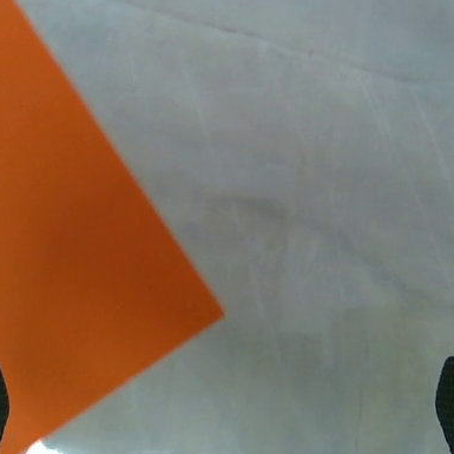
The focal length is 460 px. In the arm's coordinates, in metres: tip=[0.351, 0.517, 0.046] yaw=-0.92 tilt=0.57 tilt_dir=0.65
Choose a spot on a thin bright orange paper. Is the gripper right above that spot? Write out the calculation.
Thin bright orange paper: at (2, 238)
Spot straight below the gripper: (220, 355)
Offset right in the image ≈ -0.058 m
Offset up in the image ≈ 0.031 m
Image right, in the arm's axes = (cos(yaw), sin(yaw)) = (cos(-0.92), sin(-0.92)) = (0.606, -0.796)
Image up, in the arm's axes = (-sin(yaw), cos(yaw)) = (0.796, 0.606)
Move = offset right × image right + offset up × image up = -0.058 × (0.606, -0.796) + 0.031 × (0.796, 0.606) = (-0.010, 0.065) m
Target = tip + move = (0.351, 0.517) + (-0.010, 0.065) = (0.341, 0.582) m
Length of the move = √((-0.010)² + 0.065²) = 0.066 m
Lined up (within 0.02 m)? 0.066 ≥ 0.02, so no
